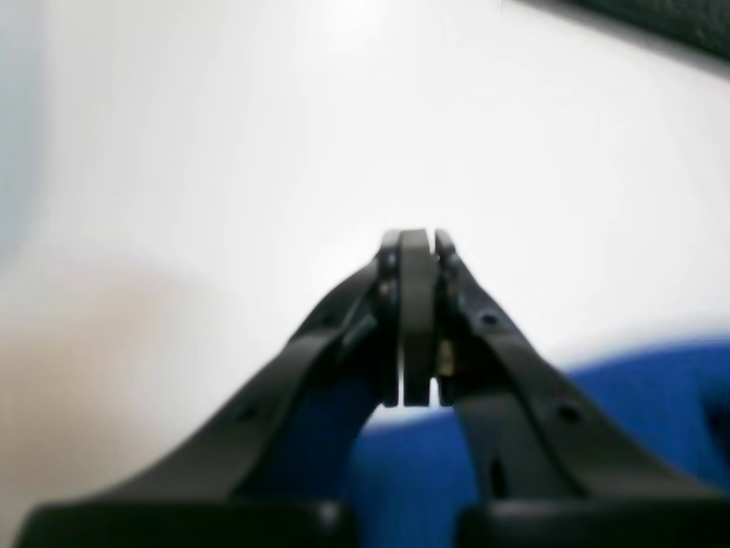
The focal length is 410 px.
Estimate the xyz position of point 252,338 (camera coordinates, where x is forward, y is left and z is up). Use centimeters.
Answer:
(20.5, 5.3, -3.1)

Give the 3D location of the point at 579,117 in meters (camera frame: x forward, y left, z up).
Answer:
(0.289, -0.158, 0.115)

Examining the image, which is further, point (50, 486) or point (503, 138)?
point (503, 138)

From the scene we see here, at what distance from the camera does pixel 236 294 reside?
8.27 inches

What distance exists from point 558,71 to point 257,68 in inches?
8.47

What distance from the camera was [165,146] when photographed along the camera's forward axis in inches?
8.83

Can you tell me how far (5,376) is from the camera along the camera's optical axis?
0.186 meters

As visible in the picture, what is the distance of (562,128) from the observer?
0.929 feet

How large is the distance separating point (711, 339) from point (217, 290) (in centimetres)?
32.5

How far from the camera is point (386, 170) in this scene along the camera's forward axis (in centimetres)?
24.6

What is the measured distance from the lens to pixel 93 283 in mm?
202

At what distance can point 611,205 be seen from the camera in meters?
0.275

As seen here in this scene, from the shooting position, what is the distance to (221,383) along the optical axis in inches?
7.83

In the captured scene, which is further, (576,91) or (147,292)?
(576,91)

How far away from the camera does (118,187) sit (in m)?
0.215

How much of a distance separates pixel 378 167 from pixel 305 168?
0.139 ft

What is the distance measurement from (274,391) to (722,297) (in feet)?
1.136

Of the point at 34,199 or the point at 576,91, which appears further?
the point at 576,91

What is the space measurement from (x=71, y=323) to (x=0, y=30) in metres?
0.160

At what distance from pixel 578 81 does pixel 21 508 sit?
40.0 centimetres

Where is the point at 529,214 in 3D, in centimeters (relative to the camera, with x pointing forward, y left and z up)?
(26.0, -10.8, 3.9)
